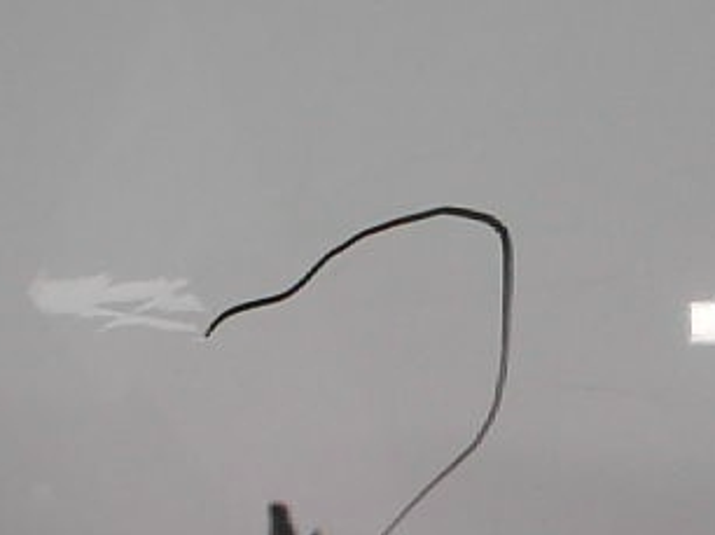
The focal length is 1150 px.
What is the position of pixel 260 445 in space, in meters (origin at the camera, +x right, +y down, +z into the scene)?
(-0.035, 0.065, 0.416)

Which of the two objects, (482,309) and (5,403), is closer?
(482,309)

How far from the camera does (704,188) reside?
14.92 inches

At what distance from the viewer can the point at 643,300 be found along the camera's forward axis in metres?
0.380

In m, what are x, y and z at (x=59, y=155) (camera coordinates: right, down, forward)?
(-0.121, -0.046, 0.460)

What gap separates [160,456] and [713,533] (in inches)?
7.68

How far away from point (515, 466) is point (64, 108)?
0.751 feet

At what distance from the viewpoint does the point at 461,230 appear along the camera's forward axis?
40.3 centimetres

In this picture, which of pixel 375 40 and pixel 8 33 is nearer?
pixel 375 40

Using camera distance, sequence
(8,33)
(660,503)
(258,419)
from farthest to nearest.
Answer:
(8,33) > (258,419) > (660,503)

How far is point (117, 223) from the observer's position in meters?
0.448

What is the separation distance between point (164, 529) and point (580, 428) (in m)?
0.157

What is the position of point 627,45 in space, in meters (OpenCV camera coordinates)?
(0.088, -0.073, 0.394)

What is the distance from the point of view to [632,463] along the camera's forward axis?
1.223 feet

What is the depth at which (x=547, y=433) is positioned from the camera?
15.08 inches

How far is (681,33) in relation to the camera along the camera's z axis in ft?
1.276

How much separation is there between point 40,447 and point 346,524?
0.430 feet

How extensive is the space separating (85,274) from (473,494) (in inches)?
6.88

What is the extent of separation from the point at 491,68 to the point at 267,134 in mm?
85

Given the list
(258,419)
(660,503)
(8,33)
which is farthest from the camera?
(8,33)

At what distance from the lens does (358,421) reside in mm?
405

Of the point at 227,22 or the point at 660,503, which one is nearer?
the point at 660,503

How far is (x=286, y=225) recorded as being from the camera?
42.4 cm
